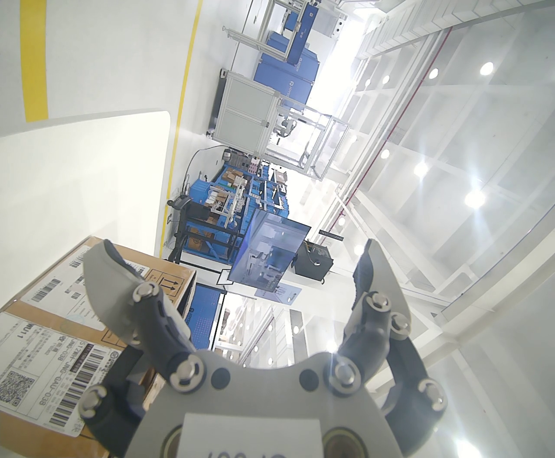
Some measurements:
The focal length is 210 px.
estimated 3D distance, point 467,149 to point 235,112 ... 6.73 m
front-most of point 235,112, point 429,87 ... point 235,112
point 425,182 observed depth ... 6.77 m
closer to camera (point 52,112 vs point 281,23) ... point 52,112
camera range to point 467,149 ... 5.51 m
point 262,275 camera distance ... 3.28 m
